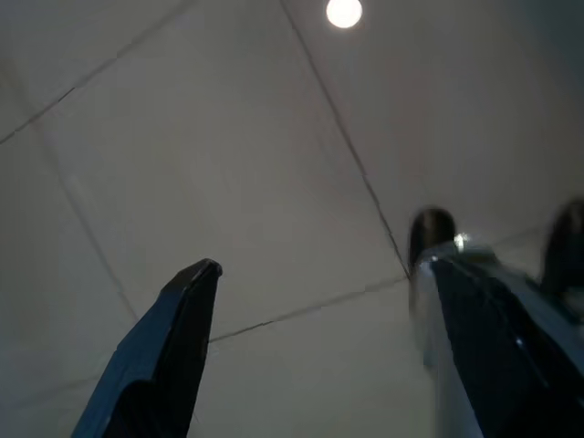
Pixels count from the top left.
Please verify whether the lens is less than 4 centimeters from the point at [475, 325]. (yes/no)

no

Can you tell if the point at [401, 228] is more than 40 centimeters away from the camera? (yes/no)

yes

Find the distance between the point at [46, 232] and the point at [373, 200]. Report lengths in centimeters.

74.7 centimeters

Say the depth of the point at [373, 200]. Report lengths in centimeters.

61.6 centimeters

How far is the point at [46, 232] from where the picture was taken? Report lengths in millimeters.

849 millimeters

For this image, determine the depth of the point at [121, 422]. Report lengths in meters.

0.061 meters

